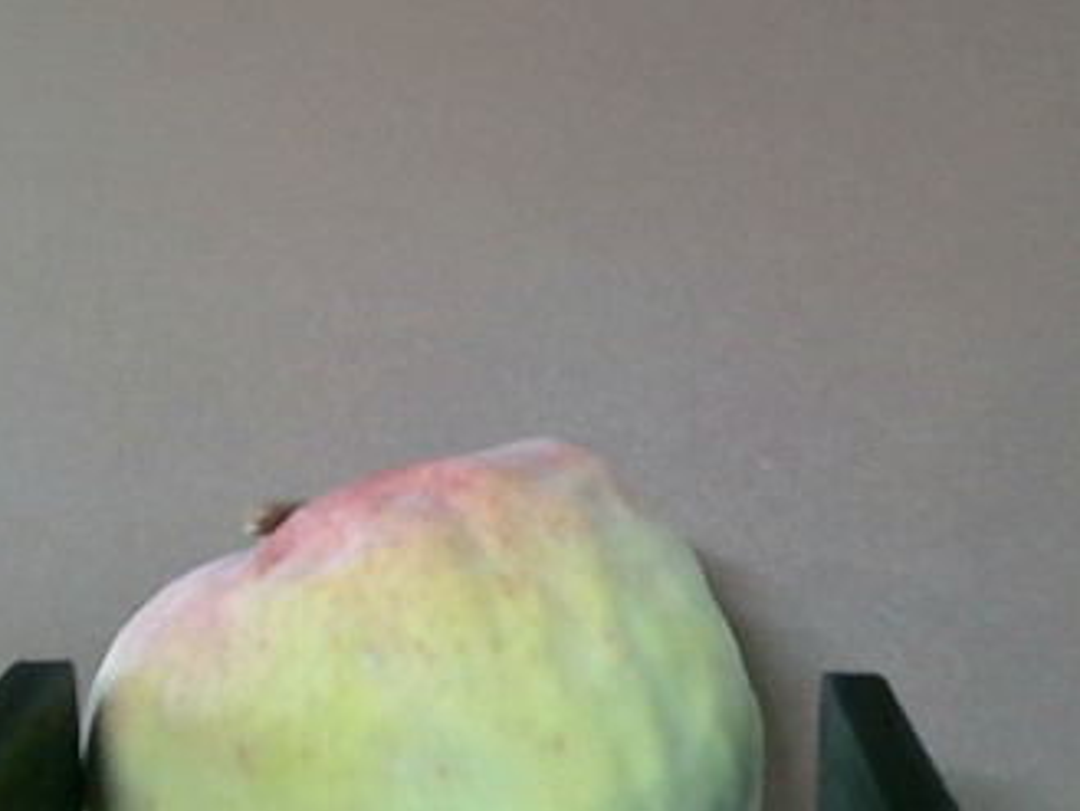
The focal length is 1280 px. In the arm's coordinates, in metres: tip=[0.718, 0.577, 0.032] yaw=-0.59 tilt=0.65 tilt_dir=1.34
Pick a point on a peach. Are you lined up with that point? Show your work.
Peach: at (428, 763)
Going straight down, the gripper lands at: (463, 700)
Error right in the image ≈ 0.009 m (measured parallel to the ground, though from here the point appears left of the landing spot)
Error up in the image ≈ -0.011 m
Image right, in the arm's axes = (cos(yaw), sin(yaw)) = (cos(-0.59), sin(-0.59)) = (0.831, -0.556)
Image up, in the arm's axes = (-sin(yaw), cos(yaw)) = (0.556, 0.831)
Move = error right · image right + error up · image up = 0.009 · (0.831, -0.556) + (-0.011) · (0.556, 0.831) = (0.001, -0.014) m
Goal = tip + move = (0.718, 0.577) + (0.001, -0.014) = (0.719, 0.563) m
Length of the move = √(0.001² + (-0.014)²) = 0.014 m
Lined up (within 0.02 m)? 0.014 < 0.02, so yes
